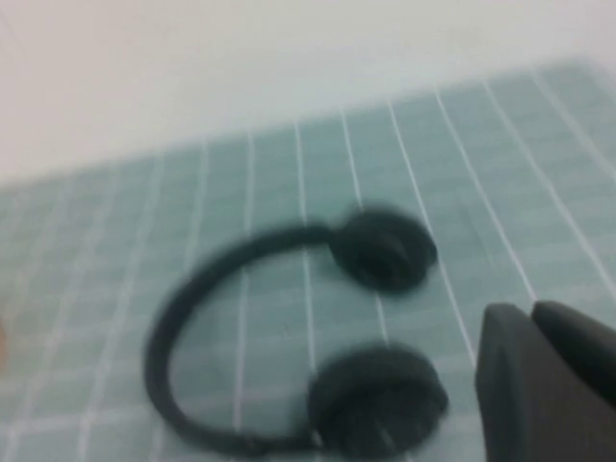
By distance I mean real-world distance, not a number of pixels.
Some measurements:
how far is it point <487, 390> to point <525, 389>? 3.1 cm
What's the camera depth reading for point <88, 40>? 56.5 cm
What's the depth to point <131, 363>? 39.9 cm
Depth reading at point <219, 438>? 32.4 cm
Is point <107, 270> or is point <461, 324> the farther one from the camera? point <107, 270>
